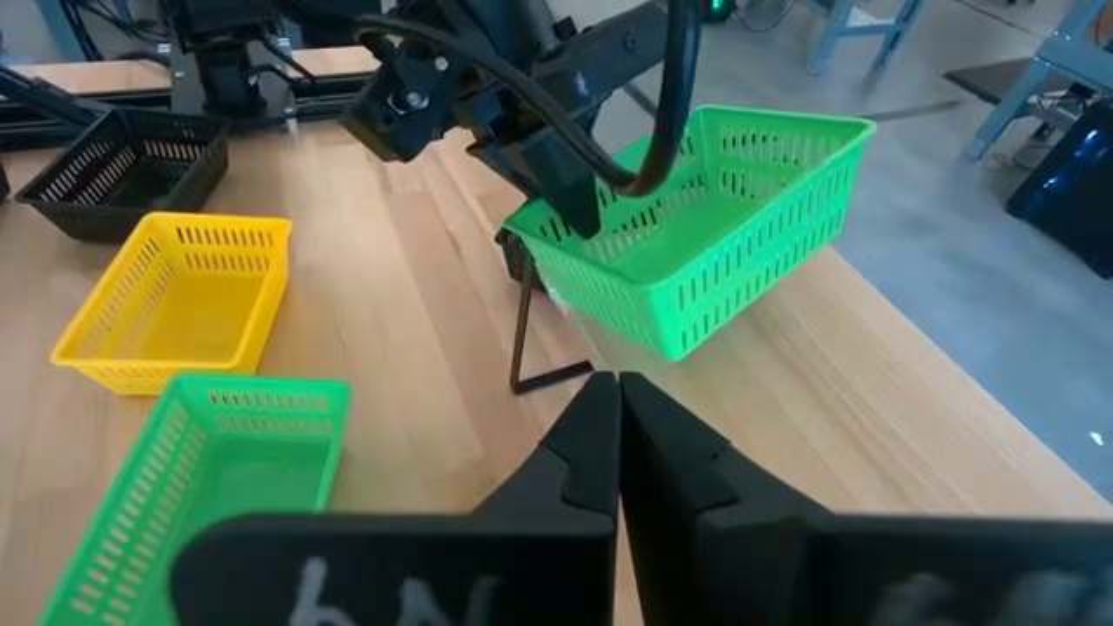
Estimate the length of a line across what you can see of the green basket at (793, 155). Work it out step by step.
Real span ≈ 18.2 cm
Opposite edges: (569, 304), (852, 118)
Span in pixels = √((852 − 569)² + (304 − 118)²) = 339 px
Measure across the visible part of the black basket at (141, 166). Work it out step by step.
Real span ≈ 16.5 cm
Opposite edges: (69, 236), (198, 117)
Span in pixels = √((198 − 69)² + (236 − 117)²) = 176 px
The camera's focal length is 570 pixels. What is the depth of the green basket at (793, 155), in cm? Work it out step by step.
Distance from the camera = focal length × real span ÷ span in pixels = 570 × 18.2 ÷ 339 = 30.6 cm
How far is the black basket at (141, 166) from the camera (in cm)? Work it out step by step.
Distance from the camera = focal length × real span ÷ span in pixels = 570 × 16.5 ÷ 176 = 53.4 cm
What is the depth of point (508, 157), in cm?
28.9
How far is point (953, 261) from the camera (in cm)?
176.4
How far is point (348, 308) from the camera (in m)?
0.487
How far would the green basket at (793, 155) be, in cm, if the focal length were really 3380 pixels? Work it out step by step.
Distance from the camera = focal length × real span ÷ span in pixels = 3380 × 18.2 ÷ 339 = 181.5 cm
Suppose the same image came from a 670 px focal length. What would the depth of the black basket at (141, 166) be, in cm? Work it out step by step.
Distance from the camera = focal length × real span ÷ span in pixels = 670 × 16.5 ÷ 176 = 62.8 cm
